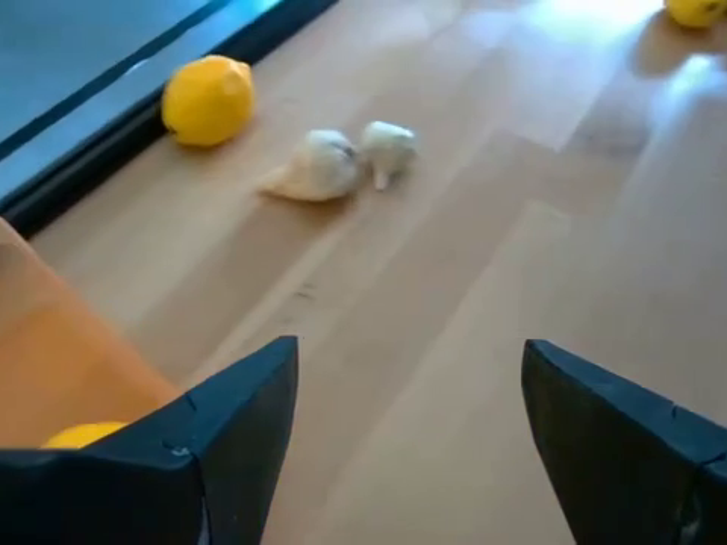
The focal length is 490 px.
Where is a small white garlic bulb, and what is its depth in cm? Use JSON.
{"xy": [390, 146], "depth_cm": 31.1}
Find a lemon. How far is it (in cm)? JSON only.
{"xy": [208, 93], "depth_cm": 31.4}
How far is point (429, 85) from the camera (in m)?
0.381
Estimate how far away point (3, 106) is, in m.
1.633
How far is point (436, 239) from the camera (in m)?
0.304
